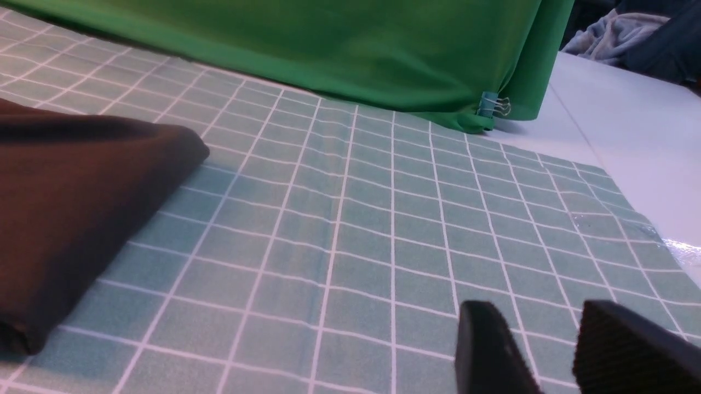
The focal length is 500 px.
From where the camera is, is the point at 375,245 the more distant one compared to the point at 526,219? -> no
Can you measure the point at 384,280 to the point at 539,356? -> approximately 11.6 cm
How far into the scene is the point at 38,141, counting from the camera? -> approximately 37.9 cm
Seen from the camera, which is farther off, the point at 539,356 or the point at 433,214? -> the point at 433,214
